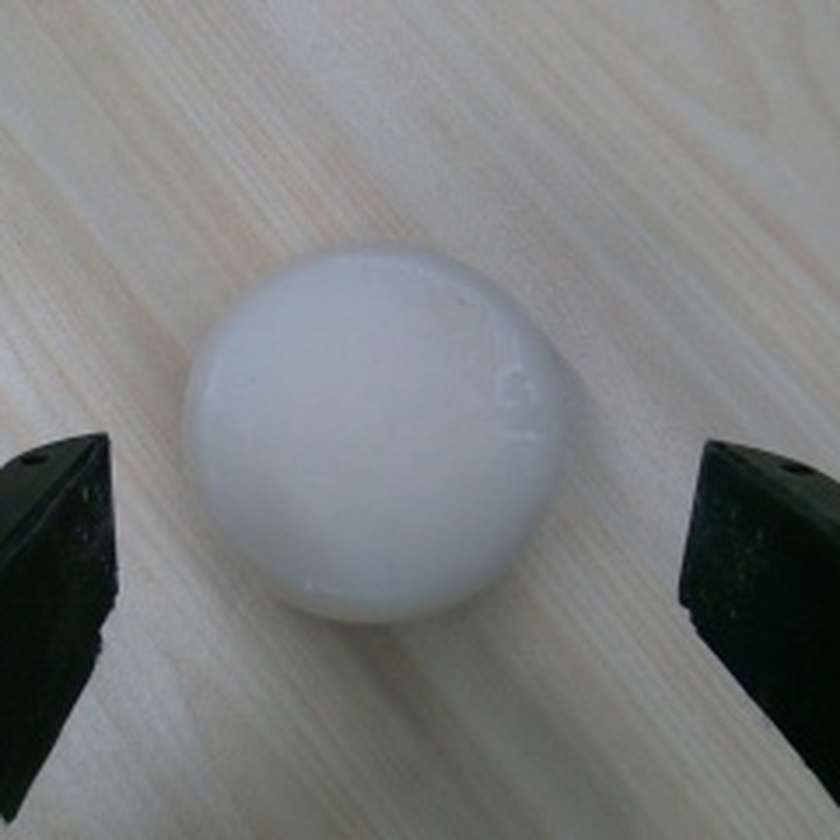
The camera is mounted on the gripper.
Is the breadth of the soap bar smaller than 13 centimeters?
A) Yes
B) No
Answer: A)
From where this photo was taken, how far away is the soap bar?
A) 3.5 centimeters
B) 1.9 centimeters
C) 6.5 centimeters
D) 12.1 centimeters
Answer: D)
